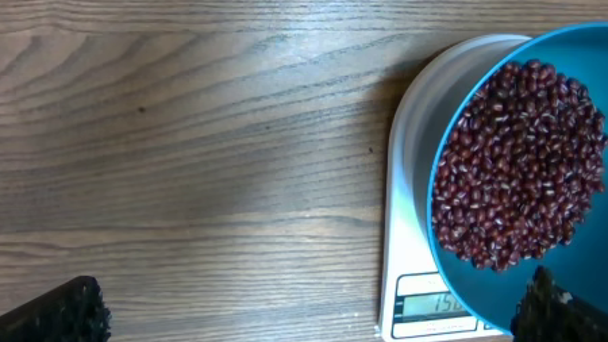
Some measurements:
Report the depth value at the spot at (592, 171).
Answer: Around 10.8 in.
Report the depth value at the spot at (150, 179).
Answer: Around 11.4 in.
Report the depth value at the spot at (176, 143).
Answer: Around 11.3 in.
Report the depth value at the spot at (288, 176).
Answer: Around 11.9 in.
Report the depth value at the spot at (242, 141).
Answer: Around 11.5 in.
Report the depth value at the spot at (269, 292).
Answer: Around 12.6 in.
